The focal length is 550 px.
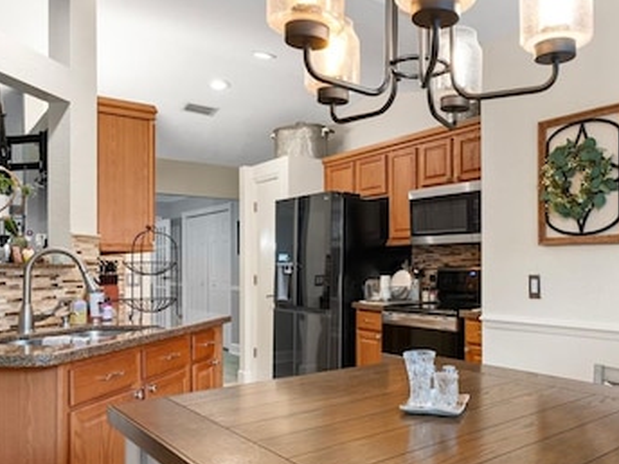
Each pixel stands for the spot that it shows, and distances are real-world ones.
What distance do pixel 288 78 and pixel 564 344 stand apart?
10.9 ft

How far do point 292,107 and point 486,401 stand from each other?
4599mm

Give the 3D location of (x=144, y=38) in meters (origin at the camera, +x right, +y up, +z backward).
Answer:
(-1.05, 1.28, -4.02)

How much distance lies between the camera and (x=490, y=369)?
166cm

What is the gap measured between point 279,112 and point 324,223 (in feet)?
5.62

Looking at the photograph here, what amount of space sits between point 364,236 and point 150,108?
5.79 feet

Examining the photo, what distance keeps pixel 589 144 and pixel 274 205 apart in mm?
3350

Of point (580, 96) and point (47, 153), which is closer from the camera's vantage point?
point (580, 96)

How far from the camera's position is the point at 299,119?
5.94 m

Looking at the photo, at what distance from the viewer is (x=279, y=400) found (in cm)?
138

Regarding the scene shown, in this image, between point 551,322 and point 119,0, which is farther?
point 119,0

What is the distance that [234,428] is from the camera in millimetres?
1145

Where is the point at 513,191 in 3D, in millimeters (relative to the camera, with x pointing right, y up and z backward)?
(1068, 214, -2760)

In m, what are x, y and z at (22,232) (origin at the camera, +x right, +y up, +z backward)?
(-1.44, -0.02, -3.16)

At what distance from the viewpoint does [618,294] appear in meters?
2.23

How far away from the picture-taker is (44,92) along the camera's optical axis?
303 centimetres

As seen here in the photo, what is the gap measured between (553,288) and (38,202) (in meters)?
3.50

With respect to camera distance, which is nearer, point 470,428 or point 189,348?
point 470,428

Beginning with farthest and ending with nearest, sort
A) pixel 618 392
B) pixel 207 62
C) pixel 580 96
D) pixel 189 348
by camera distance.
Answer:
pixel 207 62 → pixel 189 348 → pixel 580 96 → pixel 618 392

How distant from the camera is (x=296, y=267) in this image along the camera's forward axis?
188 inches

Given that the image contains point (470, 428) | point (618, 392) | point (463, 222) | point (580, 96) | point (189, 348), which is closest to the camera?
point (470, 428)

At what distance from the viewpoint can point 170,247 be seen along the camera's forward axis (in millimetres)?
9176

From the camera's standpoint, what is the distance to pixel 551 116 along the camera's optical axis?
101 inches
